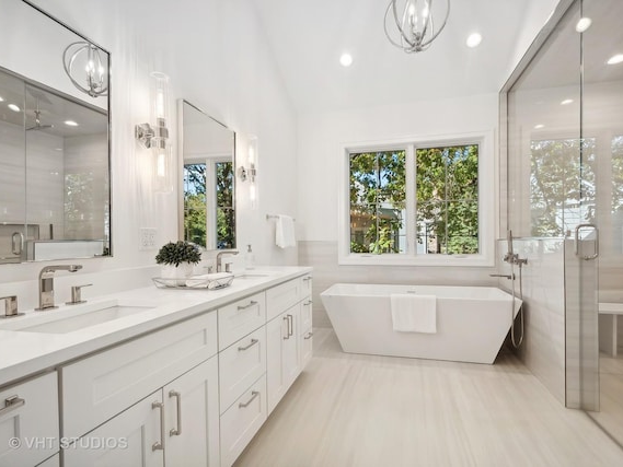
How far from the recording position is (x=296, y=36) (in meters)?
3.23

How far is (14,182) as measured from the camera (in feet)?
3.87

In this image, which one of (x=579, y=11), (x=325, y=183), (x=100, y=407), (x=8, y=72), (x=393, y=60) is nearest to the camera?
(x=100, y=407)

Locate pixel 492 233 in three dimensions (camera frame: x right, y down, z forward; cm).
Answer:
(184, 0, 336)

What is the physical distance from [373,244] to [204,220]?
2.17 meters

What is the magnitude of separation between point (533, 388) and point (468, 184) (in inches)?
80.9

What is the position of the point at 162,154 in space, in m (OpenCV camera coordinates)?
(-0.77, -0.41, 1.77)

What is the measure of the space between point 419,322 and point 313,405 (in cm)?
115

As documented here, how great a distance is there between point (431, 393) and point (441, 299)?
2.46 ft

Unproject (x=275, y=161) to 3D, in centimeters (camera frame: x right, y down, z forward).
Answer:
(-36, -72, 338)

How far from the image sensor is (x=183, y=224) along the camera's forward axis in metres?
2.00

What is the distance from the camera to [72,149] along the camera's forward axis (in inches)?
54.5

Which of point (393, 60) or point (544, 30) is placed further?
point (393, 60)

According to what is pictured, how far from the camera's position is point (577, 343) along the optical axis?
200cm

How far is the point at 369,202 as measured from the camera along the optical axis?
3877 mm

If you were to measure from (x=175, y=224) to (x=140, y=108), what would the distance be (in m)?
0.63

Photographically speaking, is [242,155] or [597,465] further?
[242,155]

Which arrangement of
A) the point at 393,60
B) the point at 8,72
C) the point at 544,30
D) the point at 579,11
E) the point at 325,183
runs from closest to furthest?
1. the point at 8,72
2. the point at 579,11
3. the point at 544,30
4. the point at 393,60
5. the point at 325,183

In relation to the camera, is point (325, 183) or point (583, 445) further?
point (325, 183)

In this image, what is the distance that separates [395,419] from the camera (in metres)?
1.93

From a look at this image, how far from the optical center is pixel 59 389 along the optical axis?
739 mm

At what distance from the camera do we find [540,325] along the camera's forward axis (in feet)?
7.97

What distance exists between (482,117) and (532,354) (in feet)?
7.50
